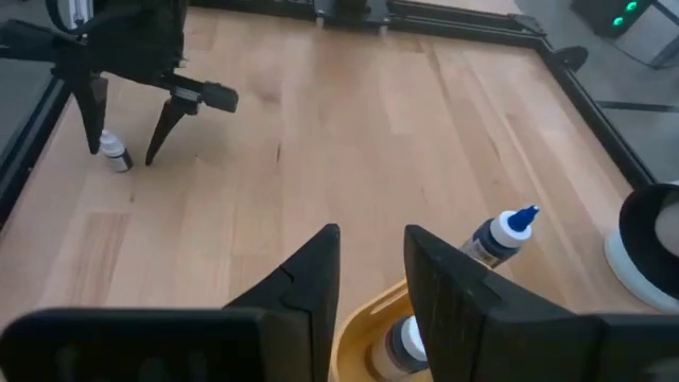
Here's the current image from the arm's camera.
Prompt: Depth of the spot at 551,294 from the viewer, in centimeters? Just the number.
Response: 35.2

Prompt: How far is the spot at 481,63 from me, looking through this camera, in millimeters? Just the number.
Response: 588

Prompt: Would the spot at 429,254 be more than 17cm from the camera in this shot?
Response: no

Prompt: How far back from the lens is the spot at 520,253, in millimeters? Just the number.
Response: 375

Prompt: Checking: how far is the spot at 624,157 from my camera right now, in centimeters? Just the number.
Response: 48.4

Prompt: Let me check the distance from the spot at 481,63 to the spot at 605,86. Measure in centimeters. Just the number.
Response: 231.5

